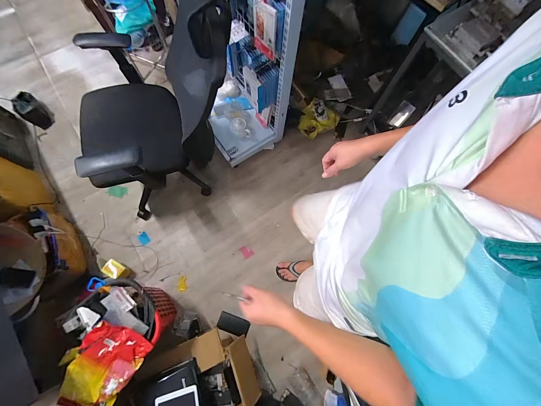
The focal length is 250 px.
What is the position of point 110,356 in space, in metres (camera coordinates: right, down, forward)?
(-0.596, 0.570, 0.912)

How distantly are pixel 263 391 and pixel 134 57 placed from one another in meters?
2.263

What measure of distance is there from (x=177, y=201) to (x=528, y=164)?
153.0 cm

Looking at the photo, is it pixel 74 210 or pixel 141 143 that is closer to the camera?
pixel 141 143

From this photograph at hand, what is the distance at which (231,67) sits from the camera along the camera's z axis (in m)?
1.352

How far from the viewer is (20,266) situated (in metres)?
1.091

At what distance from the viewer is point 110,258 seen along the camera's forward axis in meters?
1.371

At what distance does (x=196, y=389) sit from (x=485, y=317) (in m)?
1.213

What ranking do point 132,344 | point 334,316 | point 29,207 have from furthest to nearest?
point 29,207
point 132,344
point 334,316

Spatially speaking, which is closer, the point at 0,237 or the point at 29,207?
the point at 0,237

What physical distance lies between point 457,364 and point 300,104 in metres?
1.581

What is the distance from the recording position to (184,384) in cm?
104.6

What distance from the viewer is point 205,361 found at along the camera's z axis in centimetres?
111.6

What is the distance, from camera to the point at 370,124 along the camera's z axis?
1591mm

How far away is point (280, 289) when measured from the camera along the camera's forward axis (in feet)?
4.472

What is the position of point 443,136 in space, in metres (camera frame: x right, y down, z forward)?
(0.184, -0.070, 0.261)

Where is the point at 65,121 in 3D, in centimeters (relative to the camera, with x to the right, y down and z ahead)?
(-136.1, -54.1, 163.1)

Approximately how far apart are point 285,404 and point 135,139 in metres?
1.535

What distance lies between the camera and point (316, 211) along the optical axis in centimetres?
75.2

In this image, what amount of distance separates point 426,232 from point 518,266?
0.094 meters

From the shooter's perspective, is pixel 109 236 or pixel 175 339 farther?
pixel 109 236

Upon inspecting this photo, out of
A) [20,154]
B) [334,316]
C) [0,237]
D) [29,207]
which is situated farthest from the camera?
[20,154]

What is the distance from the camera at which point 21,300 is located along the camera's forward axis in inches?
41.35
